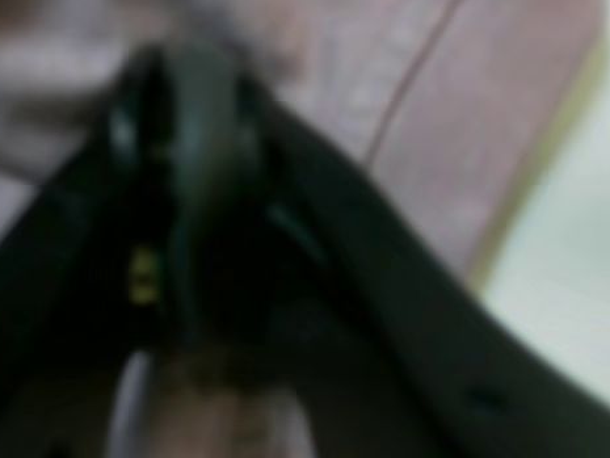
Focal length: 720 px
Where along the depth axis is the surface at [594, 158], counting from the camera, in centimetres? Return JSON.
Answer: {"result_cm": 11.4}
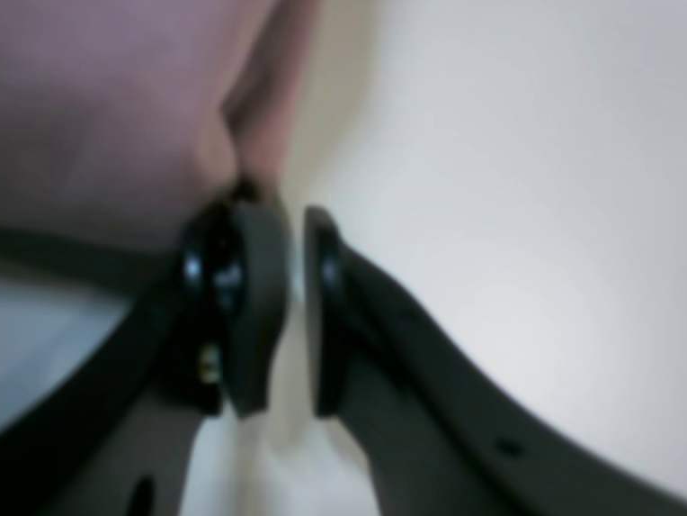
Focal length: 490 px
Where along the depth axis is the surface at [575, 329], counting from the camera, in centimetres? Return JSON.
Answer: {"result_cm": 13.4}
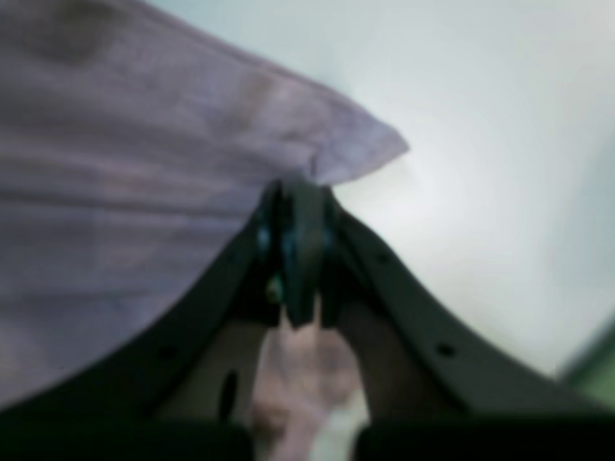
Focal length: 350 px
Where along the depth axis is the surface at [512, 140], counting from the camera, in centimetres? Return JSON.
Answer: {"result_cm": 12.3}
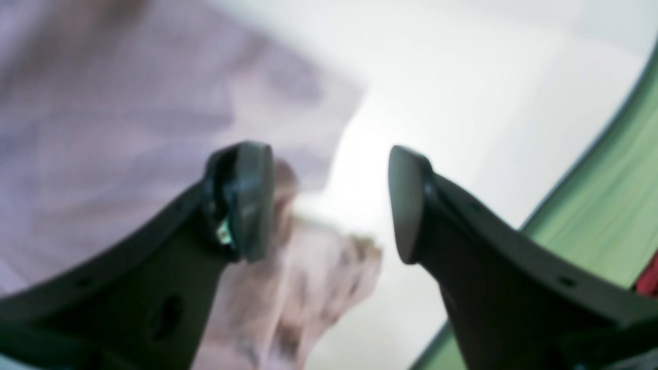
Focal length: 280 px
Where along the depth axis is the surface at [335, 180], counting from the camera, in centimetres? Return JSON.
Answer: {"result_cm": 16.3}
